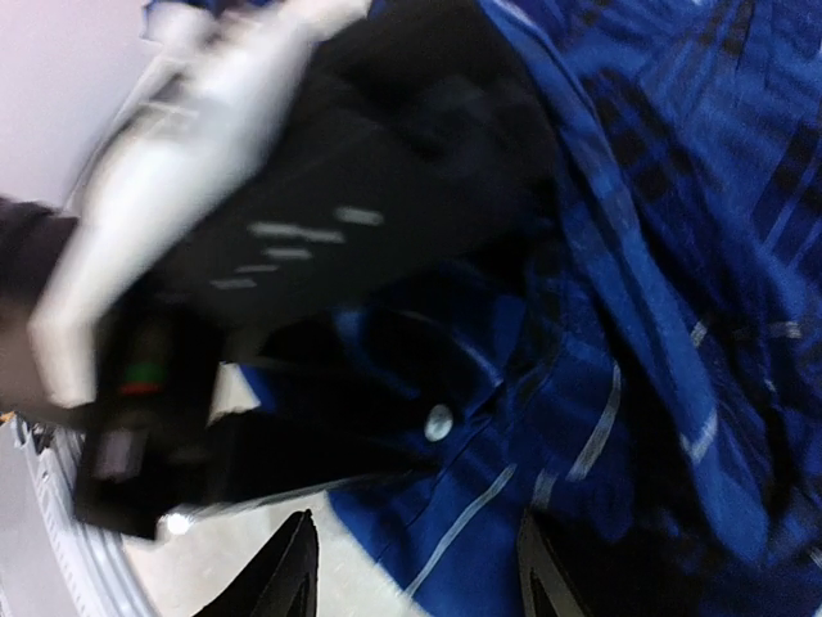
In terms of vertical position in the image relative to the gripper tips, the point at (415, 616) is further down.
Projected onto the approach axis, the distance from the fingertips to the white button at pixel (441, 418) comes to 43 mm.
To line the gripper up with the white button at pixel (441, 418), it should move 8 mm to the right and 1 mm up.
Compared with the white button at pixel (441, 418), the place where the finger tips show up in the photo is lower.
